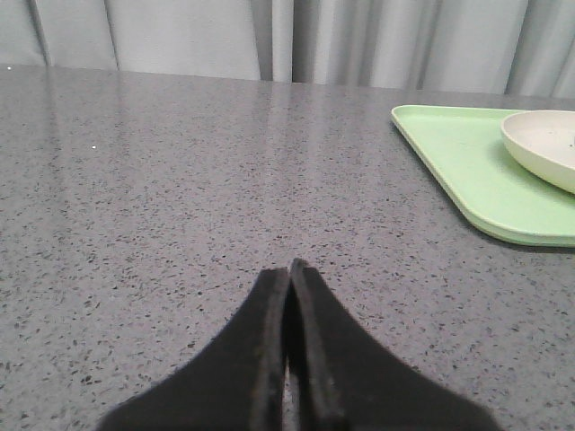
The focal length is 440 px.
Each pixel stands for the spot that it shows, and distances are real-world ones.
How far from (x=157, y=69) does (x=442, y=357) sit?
547 mm

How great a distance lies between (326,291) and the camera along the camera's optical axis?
10.3 centimetres

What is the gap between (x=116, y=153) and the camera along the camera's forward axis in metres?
0.363

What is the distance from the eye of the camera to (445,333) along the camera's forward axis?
0.204 m

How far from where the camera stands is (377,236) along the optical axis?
27.4cm

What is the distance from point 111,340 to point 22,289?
6.0cm

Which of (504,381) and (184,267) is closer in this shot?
(504,381)

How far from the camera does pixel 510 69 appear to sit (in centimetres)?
63.8

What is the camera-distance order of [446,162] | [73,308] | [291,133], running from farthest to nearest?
1. [291,133]
2. [446,162]
3. [73,308]

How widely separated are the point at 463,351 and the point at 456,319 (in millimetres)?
20

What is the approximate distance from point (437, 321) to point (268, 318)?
146 millimetres

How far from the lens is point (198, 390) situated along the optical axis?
0.065m

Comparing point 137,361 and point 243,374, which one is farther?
point 137,361

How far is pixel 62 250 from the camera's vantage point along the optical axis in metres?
0.242

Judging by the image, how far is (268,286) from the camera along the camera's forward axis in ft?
0.348

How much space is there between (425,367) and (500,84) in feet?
1.861

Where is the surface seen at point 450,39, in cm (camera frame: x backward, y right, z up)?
(-61.9, 22.7, 21.7)

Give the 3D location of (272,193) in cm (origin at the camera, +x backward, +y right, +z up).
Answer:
(-31.8, -1.1, 0.1)

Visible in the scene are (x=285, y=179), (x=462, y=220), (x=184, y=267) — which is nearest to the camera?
(x=184, y=267)

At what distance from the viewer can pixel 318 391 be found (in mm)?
68

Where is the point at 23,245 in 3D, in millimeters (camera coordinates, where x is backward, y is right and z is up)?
(-244, -145, -27)

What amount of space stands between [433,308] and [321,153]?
0.664ft

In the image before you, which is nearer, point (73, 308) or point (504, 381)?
point (504, 381)
